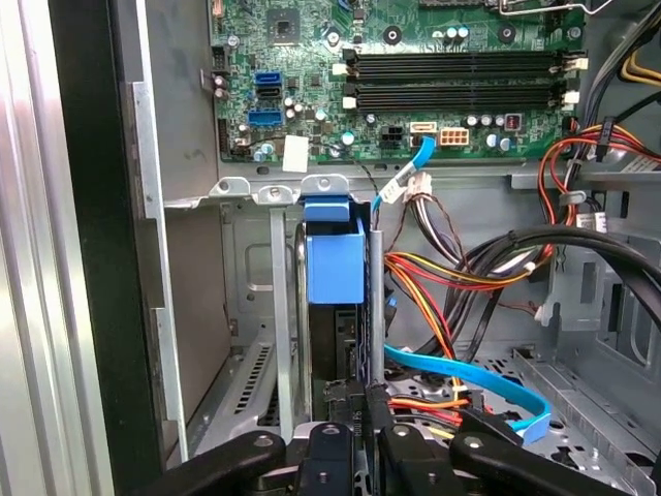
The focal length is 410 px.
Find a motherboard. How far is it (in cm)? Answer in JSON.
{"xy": [413, 72], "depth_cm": 27.0}
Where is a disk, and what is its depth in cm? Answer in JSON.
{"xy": [336, 269], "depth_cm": 15.4}
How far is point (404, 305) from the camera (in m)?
0.316
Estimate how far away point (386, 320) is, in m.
0.296
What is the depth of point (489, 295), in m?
0.314
